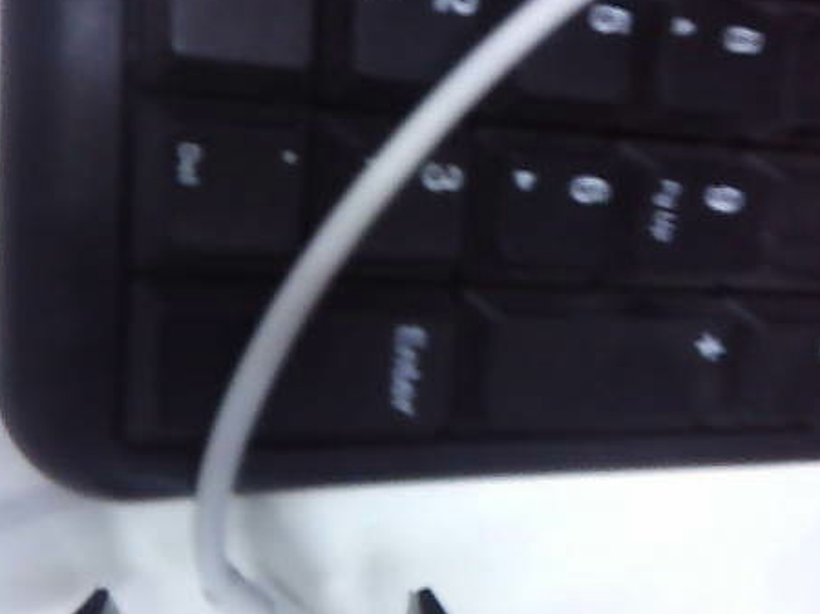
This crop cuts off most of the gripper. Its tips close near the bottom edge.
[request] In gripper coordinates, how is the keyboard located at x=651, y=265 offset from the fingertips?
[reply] Should be 4.8 cm to the right, 2.7 cm up and 3.1 cm forward.
